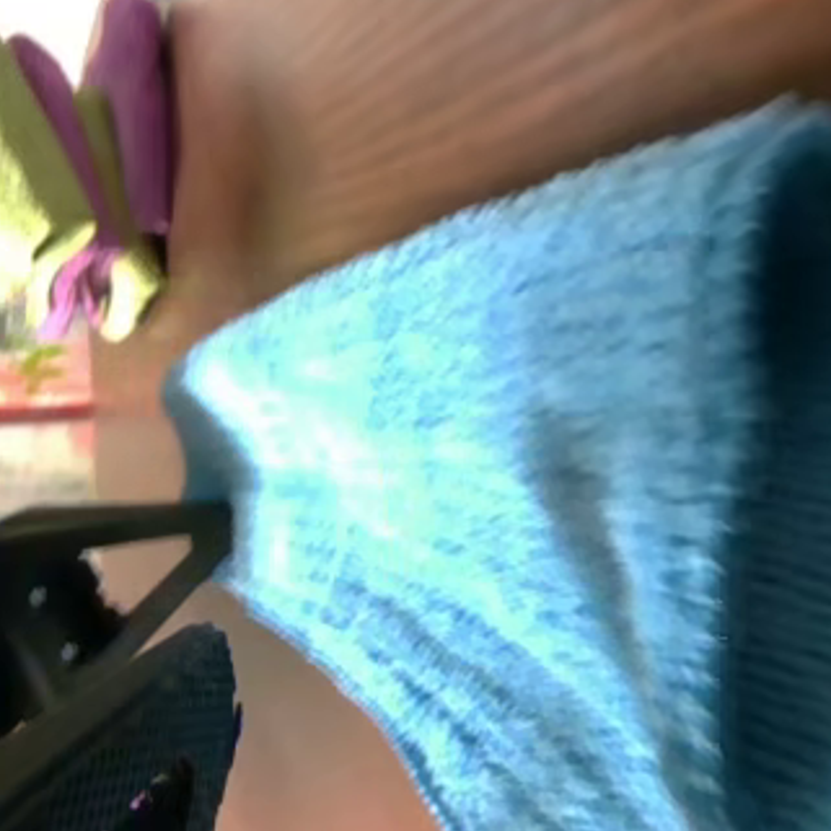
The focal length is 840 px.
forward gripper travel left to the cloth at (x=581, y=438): 1.1cm
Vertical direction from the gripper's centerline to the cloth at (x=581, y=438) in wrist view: up
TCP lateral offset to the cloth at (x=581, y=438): 0.5cm to the right
